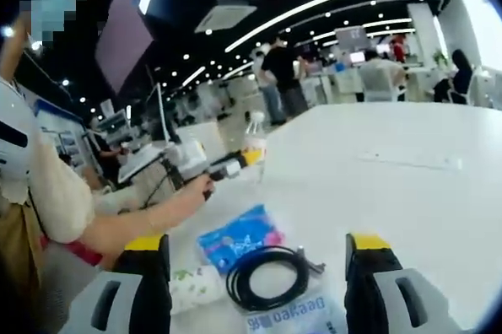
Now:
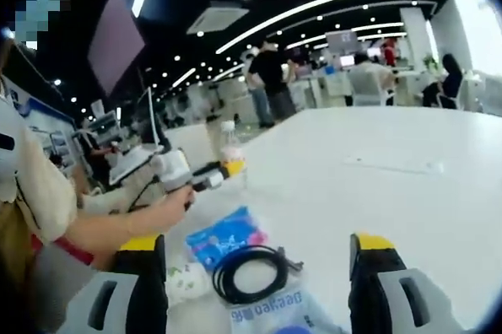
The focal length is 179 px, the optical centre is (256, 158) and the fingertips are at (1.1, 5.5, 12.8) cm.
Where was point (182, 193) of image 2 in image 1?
[200, 183]
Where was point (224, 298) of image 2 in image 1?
[240, 304]
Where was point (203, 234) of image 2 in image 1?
[216, 235]
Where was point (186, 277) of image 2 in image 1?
[198, 282]
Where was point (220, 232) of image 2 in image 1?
[235, 232]
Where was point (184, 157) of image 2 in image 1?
[200, 146]
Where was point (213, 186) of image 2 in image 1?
[230, 175]
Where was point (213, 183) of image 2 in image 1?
[230, 172]
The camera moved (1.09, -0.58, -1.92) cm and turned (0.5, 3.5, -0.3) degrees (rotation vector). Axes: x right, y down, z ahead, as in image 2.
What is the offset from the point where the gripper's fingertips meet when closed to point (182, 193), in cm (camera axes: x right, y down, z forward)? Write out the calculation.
Match in image 1: (200, 183)
Lens distortion: small
Without the rotation = (200, 183) rotated by (-0.5, -3.5, 0.3) degrees = (188, 185)
Disparity in y = 185 - 193 = -8 px, too small to triangulate
Estimated depth: about 32.6 cm
Right of the camera: about -14.4 cm
Down from the camera: about 6.9 cm
Offset = (right, down, depth) - fingertips = (-14.4, 6.9, 32.6) - (1.1, 5.5, 12.8) = (-15.5, 1.4, 19.8) cm
Would closing now pinch that exact spot? no
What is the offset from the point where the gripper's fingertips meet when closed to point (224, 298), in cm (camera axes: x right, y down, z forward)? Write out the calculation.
Match in image 1: (240, 304)
Lens distortion: large, but it has little effect on this depth
Without the rotation = (240, 304) rotated by (-0.5, -3.5, 0.3) degrees = (228, 308)
Disparity in y = 308 - 298 = 10 px
Pixels from centre = 308 - 158 = 150 px
Depth = (focal length * move down - pixels from centre * move ahead) / disparity = (179 * (-0.58) - 150 * (-1.92)) / 10 = (-103.82 - (-288)) / 10 = 184.18 / 10 = 18.4 cm
Right of the camera: about -4.2 cm
Down from the camera: about 19.0 cm
Offset = (right, down, depth) - fingertips = (-4.2, 19.0, 18.4) - (1.1, 5.5, 12.8) = (-5.3, 13.5, 5.6) cm
Would closing now pinch that exact spot? no
